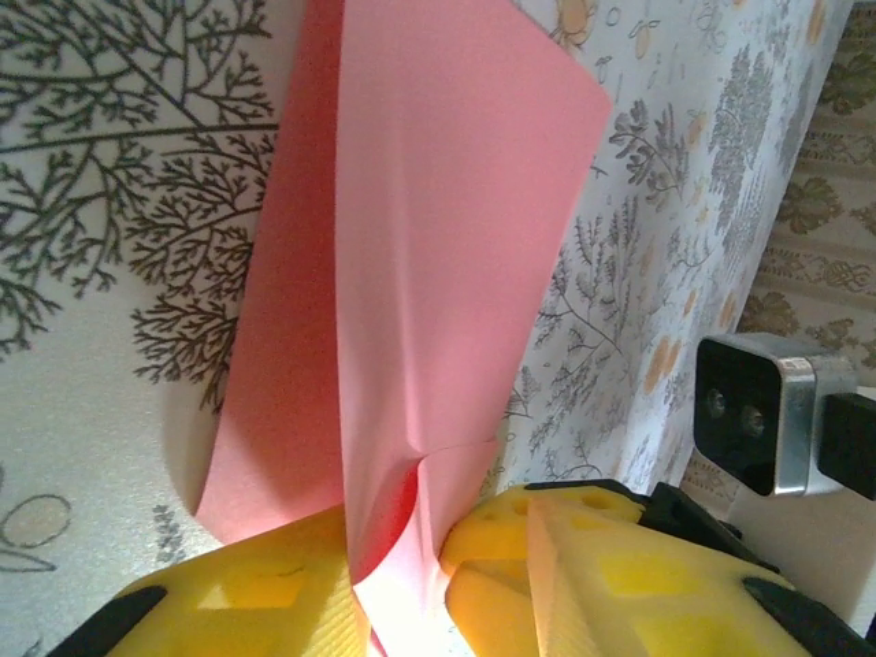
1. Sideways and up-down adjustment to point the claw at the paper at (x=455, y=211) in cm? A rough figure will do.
0 right, 4 up
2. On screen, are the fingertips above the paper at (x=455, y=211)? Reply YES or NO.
NO
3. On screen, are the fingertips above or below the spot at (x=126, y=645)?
above
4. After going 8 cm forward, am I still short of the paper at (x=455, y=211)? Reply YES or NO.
NO
